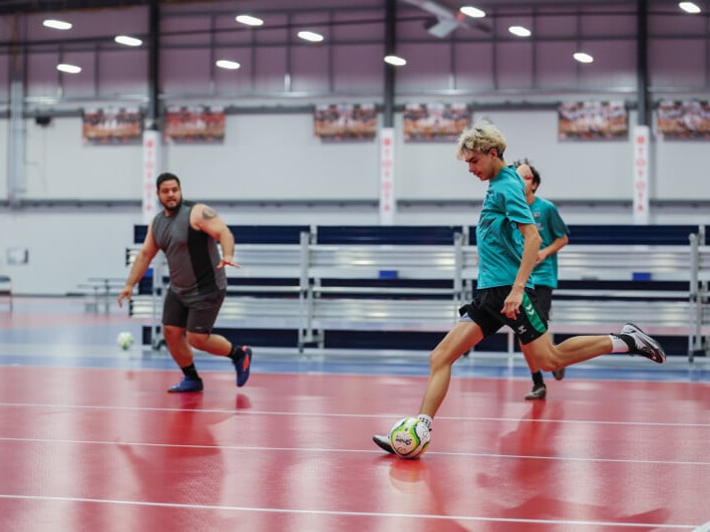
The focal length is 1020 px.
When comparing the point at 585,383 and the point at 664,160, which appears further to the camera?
the point at 664,160

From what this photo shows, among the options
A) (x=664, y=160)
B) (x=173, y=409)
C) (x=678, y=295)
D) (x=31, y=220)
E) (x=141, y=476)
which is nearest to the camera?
(x=141, y=476)

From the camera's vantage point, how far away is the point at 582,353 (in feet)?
21.4

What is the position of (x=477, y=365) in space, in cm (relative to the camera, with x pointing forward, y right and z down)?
(1290, 155, 126)

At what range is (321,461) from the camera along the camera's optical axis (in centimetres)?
603

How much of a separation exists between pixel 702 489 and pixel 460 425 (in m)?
2.50

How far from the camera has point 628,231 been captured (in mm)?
13391

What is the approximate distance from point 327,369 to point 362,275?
7.79 ft

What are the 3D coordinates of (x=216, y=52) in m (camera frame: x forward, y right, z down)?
(33.97, -4.61, -7.14)

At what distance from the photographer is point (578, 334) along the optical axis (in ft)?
44.7

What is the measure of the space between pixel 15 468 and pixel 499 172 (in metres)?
3.35

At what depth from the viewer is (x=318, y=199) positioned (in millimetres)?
33438

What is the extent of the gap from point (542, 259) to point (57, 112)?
30029 millimetres

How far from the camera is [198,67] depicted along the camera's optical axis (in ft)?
112

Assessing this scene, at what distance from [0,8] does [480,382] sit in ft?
98.9

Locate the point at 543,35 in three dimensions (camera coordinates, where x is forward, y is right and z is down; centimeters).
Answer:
(3172, 589, -719)

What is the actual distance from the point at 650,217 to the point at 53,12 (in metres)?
21.2

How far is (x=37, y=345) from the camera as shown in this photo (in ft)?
50.8

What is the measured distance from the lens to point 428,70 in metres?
32.5

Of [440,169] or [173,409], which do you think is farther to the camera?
[440,169]

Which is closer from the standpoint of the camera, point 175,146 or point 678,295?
point 678,295

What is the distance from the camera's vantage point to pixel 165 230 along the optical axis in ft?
30.4

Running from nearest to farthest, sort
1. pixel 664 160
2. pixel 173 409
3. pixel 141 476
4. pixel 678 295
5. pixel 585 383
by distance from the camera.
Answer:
pixel 141 476 < pixel 173 409 < pixel 585 383 < pixel 678 295 < pixel 664 160
